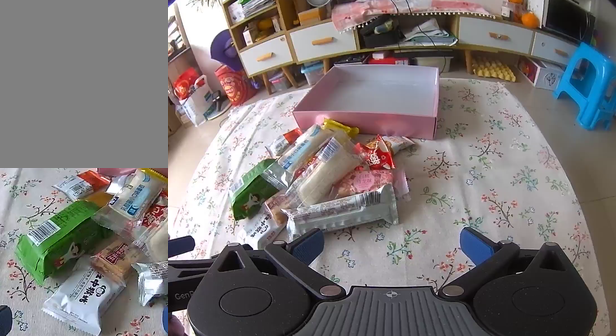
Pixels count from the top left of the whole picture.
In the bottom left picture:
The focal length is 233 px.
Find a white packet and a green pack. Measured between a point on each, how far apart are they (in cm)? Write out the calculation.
White packet: pixel (85, 299), depth ≈ 22.1 cm
Green pack: pixel (58, 237), depth ≈ 23.3 cm
Difference across the image ≈ 6.6 cm
Depth difference = 23.3 - 22.1 = 1.2 cm
Total distance = sqrt(difference across the image^2 + depth difference^2) = sqrt(6.6^2 + 1.2^2) = 6.7 cm
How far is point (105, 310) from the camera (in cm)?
22.5
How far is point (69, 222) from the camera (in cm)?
24.5
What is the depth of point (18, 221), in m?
0.306
